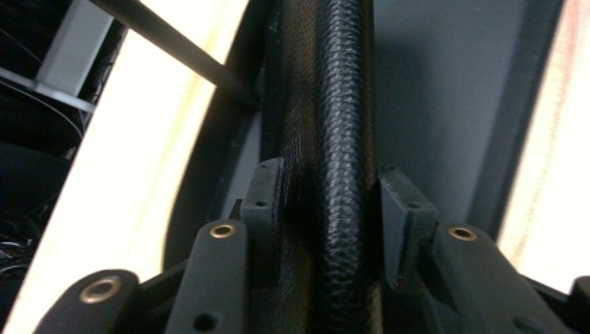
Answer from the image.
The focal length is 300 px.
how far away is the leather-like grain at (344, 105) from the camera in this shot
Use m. 0.094 meters.
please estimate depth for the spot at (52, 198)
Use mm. 1306 millimeters.
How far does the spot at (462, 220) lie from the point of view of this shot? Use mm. 128 millimeters.
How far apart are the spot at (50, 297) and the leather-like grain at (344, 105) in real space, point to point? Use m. 0.323 meters.
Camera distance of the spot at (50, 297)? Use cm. 26.9 centimeters.
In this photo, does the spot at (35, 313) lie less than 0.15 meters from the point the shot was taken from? Nope.
